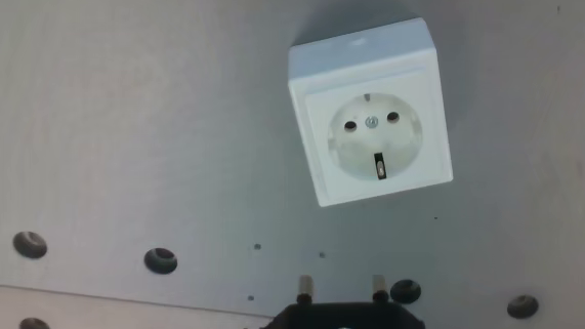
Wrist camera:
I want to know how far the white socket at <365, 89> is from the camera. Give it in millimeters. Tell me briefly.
The camera is separated from the white socket at <365, 89> by 250 mm.
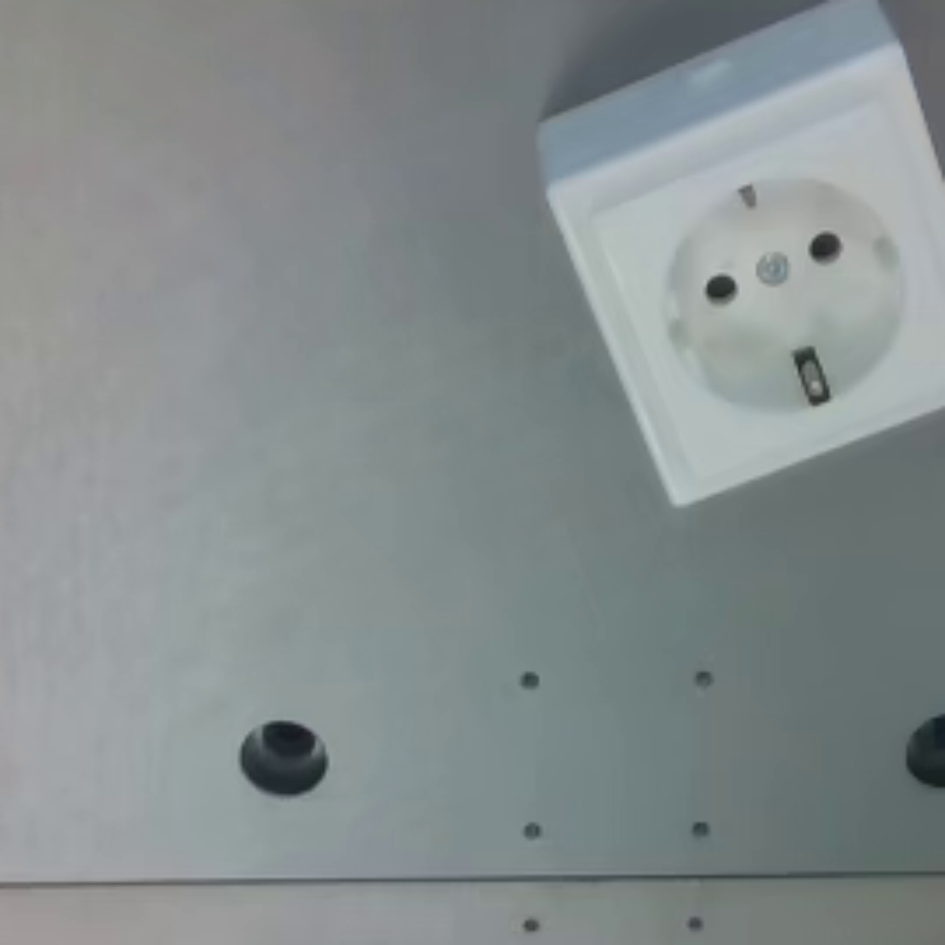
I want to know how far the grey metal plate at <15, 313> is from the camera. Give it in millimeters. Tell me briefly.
The camera is separated from the grey metal plate at <15, 313> by 403 mm.
